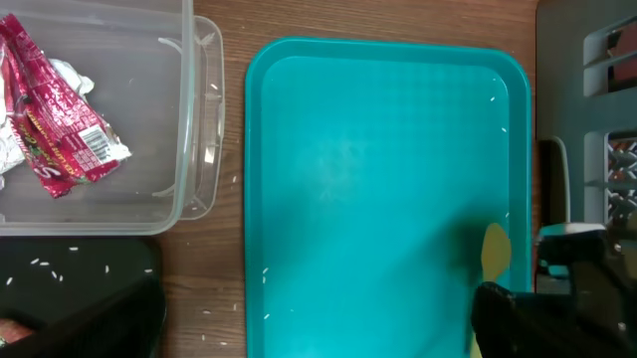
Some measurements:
Input: If I'm looking through this camera, how far away is the red-and-white wrapper near (74, 149)? A rough figure will do.
Output: Around 267 millimeters
Input: Left/right offset of the red-and-white wrapper near (74, 149) with respect to the end effector? A rough figure will do.
Output: 205 millimeters left
